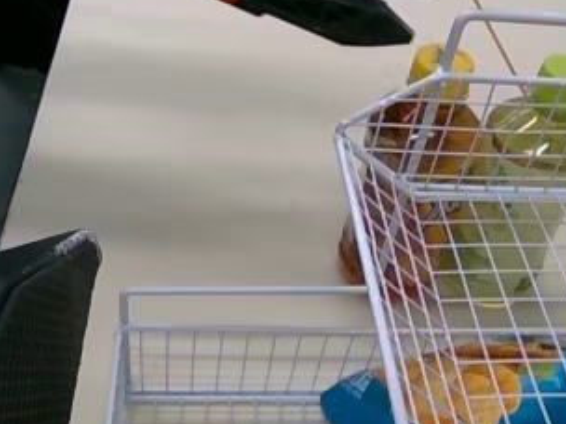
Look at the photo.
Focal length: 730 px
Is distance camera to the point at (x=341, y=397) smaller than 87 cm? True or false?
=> true
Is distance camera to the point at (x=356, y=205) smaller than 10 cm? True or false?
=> false
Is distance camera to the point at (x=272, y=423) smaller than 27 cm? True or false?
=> false
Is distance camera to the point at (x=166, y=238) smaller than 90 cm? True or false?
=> true
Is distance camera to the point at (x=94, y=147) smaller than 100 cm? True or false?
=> true
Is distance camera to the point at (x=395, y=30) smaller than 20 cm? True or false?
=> false
